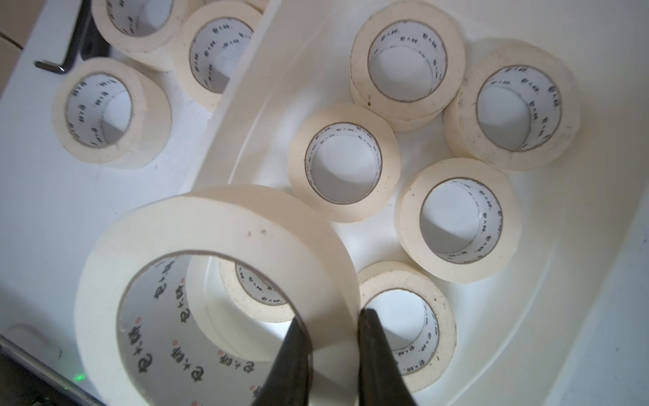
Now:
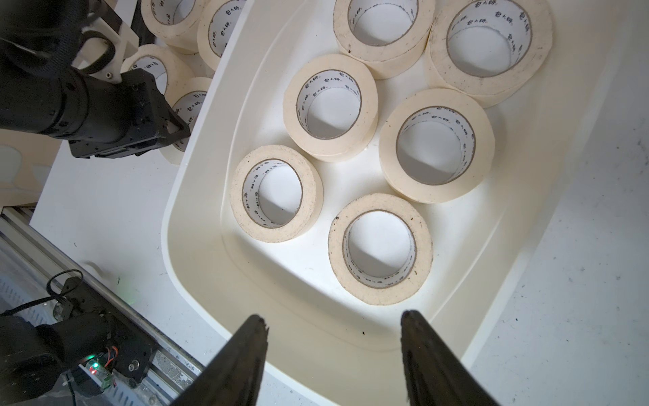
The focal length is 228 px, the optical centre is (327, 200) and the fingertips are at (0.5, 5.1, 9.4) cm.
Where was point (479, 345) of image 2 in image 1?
out of view
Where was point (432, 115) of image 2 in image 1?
[454, 181]
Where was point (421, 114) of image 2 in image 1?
[445, 182]
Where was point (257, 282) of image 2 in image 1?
[252, 360]
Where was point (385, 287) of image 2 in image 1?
[406, 374]
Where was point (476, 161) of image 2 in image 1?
[503, 241]
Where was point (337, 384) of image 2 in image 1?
out of view
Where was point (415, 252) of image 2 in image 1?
[437, 335]
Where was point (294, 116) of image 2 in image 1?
[302, 173]
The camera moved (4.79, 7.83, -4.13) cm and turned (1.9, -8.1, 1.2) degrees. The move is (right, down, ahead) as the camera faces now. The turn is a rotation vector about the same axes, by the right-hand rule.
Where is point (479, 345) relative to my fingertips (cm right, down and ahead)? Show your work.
Same point in image 1: out of view, so can't triangulate
Depth by eye: about 18.2 cm
Right of the camera: about 12.2 cm
Down from the camera: about 10.8 cm
From the fingertips = (right, down, depth) - fingertips = (12.2, 10.8, 18.2) - (0.5, 5.1, 9.4) = (11.7, 5.7, 8.8) cm
Would the fingertips close on that exact spot? no
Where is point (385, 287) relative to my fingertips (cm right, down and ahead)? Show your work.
Same point in image 1: (406, 374)
Lens distortion: small
With the camera's turn undone = (406, 374) rotated by (-1.9, 8.1, -1.2) degrees = (451, 396)
Shift in y = 396 - 287 = 109 px
Pixels from centre = 396 - 200 = 196 px
Depth = (focal length * move down - pixels from centre * move ahead) / shift = (228 * 7.83 - 196 * (-4.13)) / 109 = (1785.24 - (-809.48)) / 109 = 2594.72 / 109 = 23.8 cm
Right of the camera: about 6.2 cm
Down from the camera: about 8.6 cm
From the fingertips = (right, down, depth) - fingertips = (6.2, 8.6, 23.8) - (0.5, 5.1, 9.4) = (5.7, 3.5, 14.4) cm
Would the fingertips close on that exact spot? no
